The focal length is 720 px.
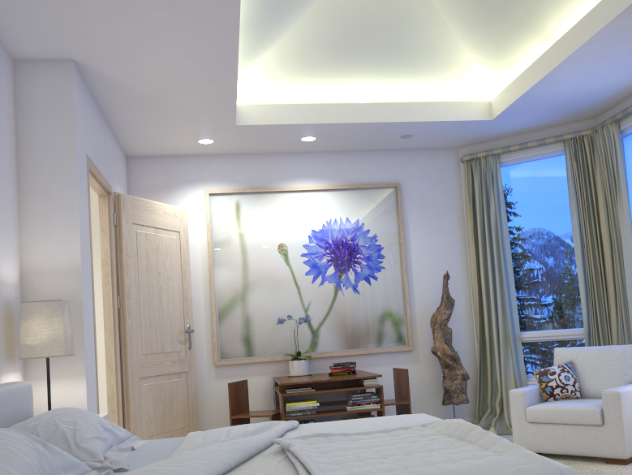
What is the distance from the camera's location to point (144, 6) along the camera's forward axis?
136 inches

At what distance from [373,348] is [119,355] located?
2154mm

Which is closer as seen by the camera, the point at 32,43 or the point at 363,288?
the point at 32,43

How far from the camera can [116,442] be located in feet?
10.1

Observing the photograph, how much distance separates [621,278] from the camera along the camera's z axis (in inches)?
212

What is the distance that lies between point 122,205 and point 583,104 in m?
3.47

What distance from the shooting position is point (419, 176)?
637 cm

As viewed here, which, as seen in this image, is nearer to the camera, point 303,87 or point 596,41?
point 596,41

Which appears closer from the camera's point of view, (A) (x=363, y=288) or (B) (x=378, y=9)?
(B) (x=378, y=9)

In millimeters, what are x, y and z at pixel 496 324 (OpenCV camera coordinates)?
(1544, 740, 6035)

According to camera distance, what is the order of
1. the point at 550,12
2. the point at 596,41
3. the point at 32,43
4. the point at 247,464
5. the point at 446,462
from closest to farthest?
the point at 446,462 < the point at 247,464 < the point at 32,43 < the point at 596,41 < the point at 550,12

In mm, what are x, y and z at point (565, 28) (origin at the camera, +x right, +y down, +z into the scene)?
(1585, -1326, 4553)

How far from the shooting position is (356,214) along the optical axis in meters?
6.24

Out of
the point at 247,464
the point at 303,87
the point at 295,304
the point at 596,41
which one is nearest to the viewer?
the point at 247,464

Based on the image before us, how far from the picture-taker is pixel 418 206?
633 cm

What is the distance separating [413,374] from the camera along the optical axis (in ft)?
20.0

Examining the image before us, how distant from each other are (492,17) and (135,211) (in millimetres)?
2838

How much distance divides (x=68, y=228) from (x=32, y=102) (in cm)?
70

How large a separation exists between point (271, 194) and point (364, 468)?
14.2ft

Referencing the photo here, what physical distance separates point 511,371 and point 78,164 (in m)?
3.85

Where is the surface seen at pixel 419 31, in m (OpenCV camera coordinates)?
(0.75, -1.48, 5.22)

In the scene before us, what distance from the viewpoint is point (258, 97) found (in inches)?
217

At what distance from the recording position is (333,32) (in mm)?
5144
